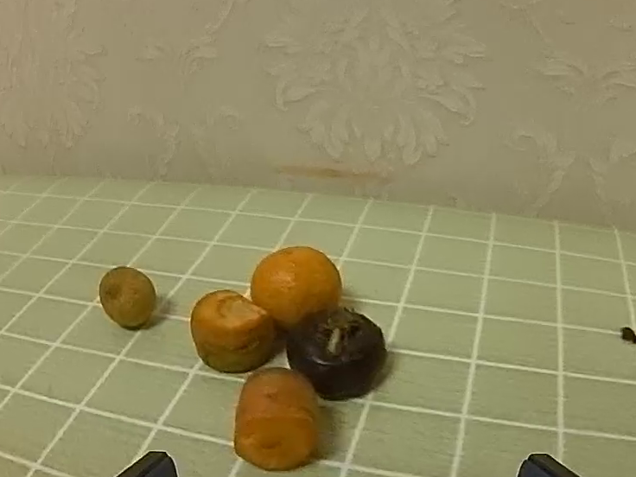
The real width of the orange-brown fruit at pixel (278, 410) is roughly 3 cm.
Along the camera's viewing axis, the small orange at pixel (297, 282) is 27 cm out.
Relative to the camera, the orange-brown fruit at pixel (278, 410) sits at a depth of 21 cm.
